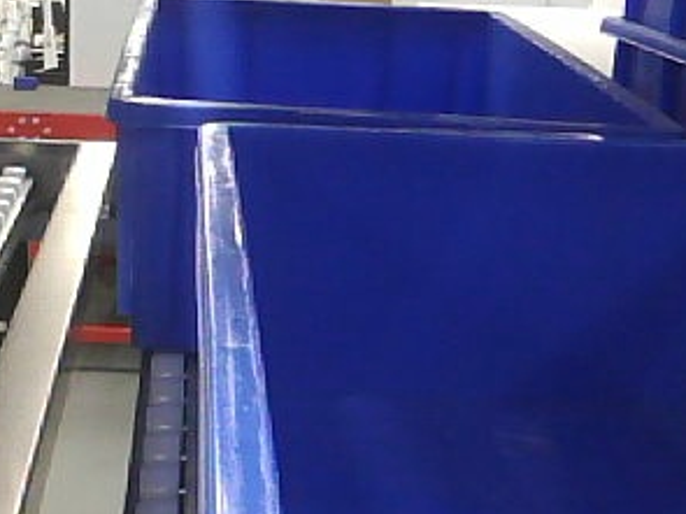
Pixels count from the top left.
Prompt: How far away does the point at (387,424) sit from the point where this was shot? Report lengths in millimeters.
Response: 695 mm.

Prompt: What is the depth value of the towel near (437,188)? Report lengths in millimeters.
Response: Not visible.

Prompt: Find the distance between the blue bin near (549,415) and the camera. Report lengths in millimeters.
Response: 715 mm.

